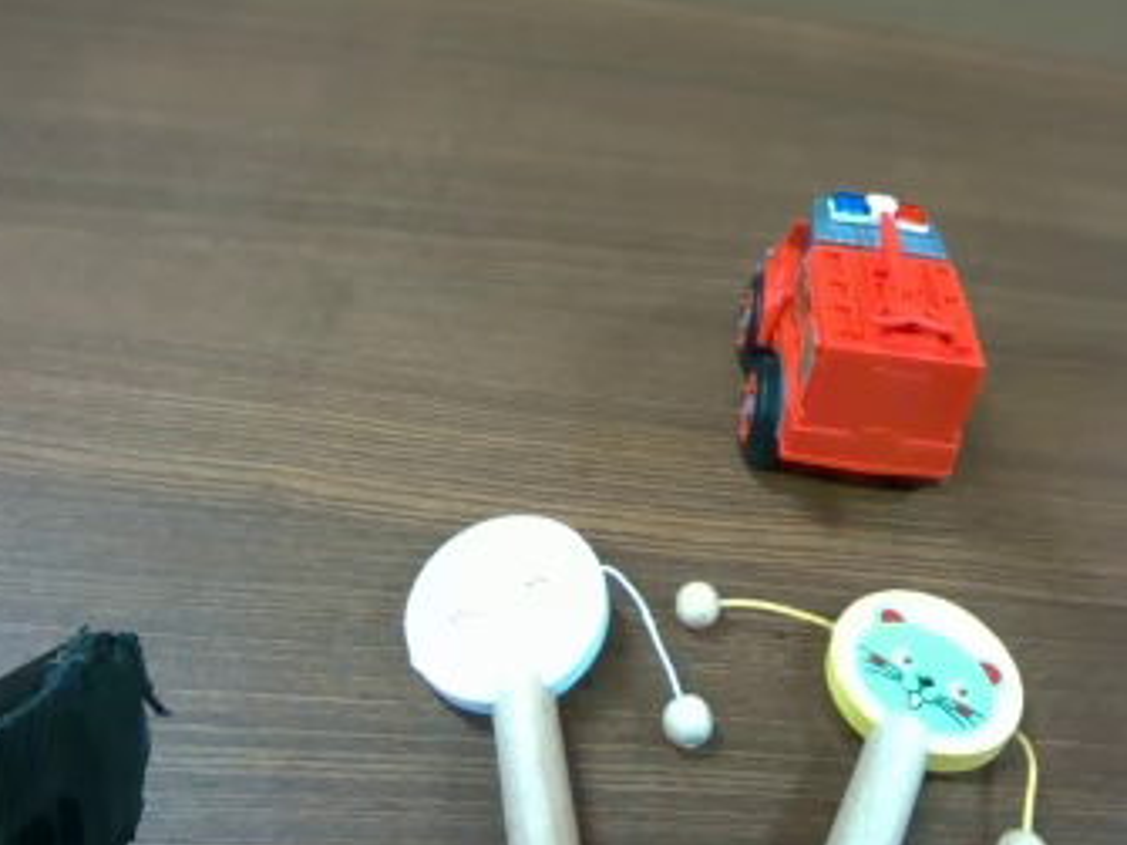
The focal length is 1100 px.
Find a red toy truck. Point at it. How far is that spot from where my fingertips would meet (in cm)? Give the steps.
Where the fingertips would meet: pixel (668, 689), depth ≈ 9.5 cm
Red toy truck: pixel (869, 338), depth ≈ 29.1 cm
Ahead = object depth - fingertip depth = 29.1 - 9.5 = 19.6 cm
Right of the fingertips ≈ 5.1 cm
Down from the fingertips ≈ -2.4 cm
Straight-line distance = √(ahead² + right² + down²) = √(19.6² + 5.1² + (-2.4)²) = 20.4 cm
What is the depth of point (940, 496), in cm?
34.3
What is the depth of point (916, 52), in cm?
60.6
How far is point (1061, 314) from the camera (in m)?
0.43
